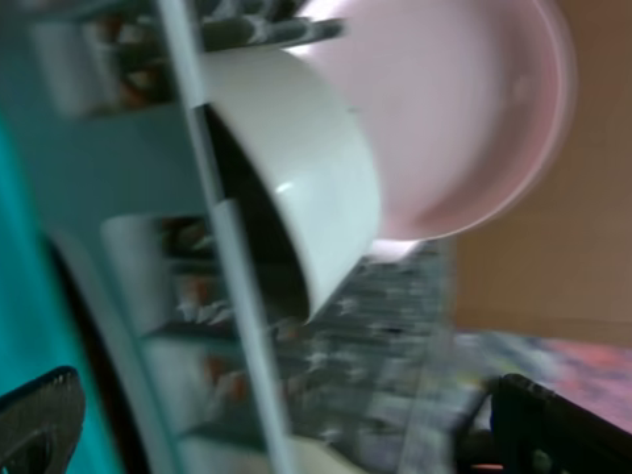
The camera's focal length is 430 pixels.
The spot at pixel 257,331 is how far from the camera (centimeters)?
I'd estimate 15.5 centimeters.
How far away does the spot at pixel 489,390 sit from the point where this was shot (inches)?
The spot at pixel 489,390 sits about 13.0 inches away.
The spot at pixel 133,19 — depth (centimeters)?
Roughly 11.2 centimeters from the viewpoint.
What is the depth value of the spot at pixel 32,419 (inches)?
It's 2.9 inches away.
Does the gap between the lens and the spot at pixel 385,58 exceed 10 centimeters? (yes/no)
Yes
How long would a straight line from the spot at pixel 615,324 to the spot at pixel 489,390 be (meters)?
Straight line: 0.537 meters.
